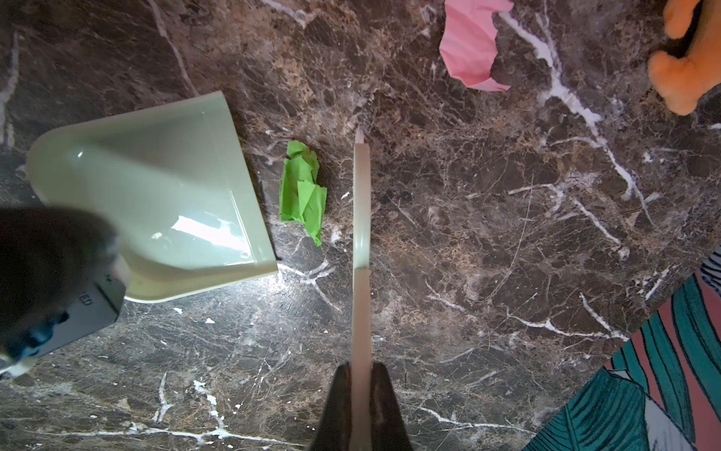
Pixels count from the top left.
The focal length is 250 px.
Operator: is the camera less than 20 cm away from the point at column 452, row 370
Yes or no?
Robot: no
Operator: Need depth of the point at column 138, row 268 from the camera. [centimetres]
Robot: 21.4
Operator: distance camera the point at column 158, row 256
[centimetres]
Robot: 21.3
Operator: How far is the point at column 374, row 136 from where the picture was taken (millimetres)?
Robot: 199
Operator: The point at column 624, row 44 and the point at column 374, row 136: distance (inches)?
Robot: 7.9
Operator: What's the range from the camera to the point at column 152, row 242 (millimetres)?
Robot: 209
